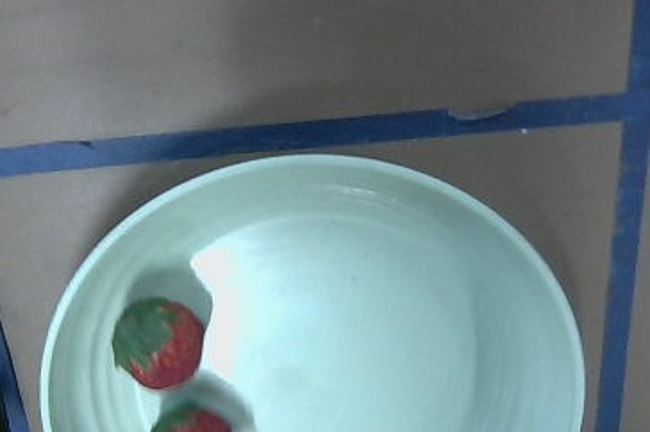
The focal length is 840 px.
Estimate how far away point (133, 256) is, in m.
0.284
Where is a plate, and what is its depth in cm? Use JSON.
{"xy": [393, 352], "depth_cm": 31.3}
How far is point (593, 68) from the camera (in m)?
0.274
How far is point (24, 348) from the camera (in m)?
0.321
